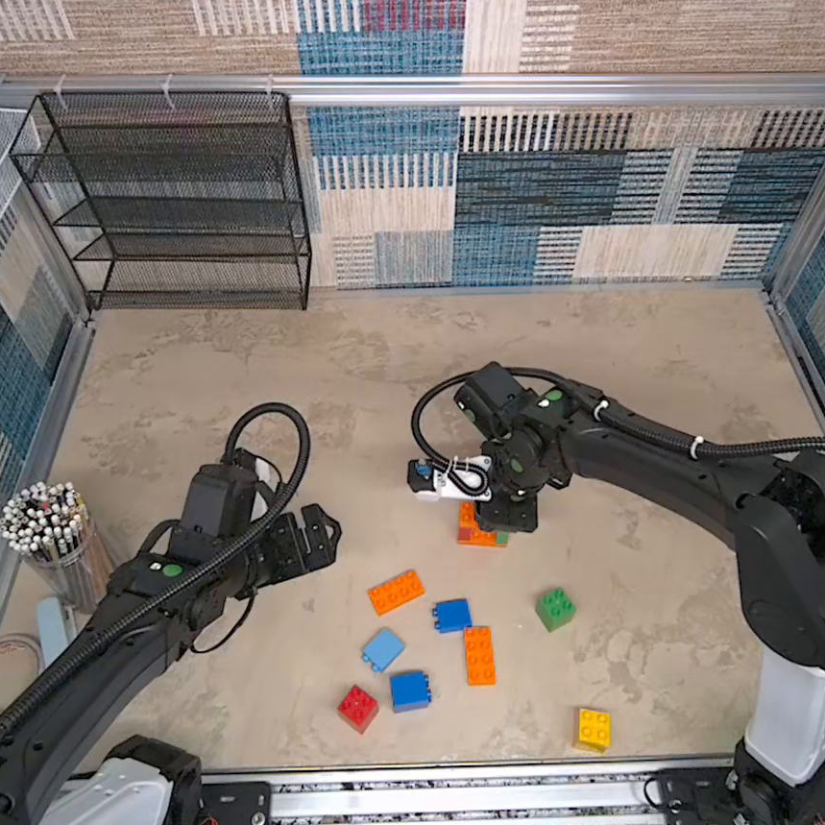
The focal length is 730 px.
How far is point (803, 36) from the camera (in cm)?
94.1
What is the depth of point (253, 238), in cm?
118.6
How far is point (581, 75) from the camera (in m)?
0.98
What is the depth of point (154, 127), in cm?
102.2
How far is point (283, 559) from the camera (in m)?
0.75
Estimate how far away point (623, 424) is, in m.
0.62
